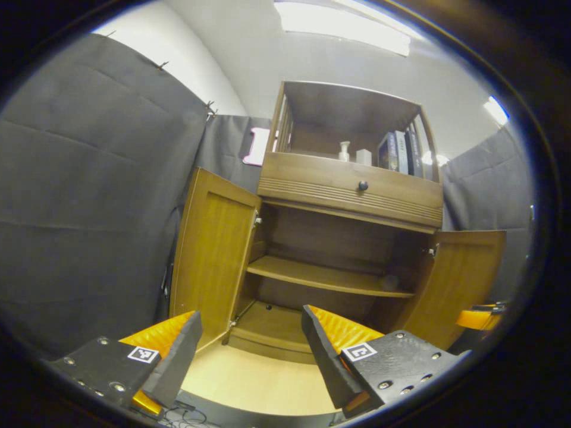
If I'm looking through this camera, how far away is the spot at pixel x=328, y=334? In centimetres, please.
Roughly 11 centimetres.
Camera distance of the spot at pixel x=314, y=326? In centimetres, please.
Its depth is about 12 centimetres.
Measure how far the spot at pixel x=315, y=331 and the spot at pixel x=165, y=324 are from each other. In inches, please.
Looks like 5 inches.
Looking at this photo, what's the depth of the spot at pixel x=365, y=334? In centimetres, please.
It's roughly 10 centimetres from the lens.
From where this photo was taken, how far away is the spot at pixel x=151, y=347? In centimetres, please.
Its depth is about 7 centimetres.
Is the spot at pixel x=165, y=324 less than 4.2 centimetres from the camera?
No
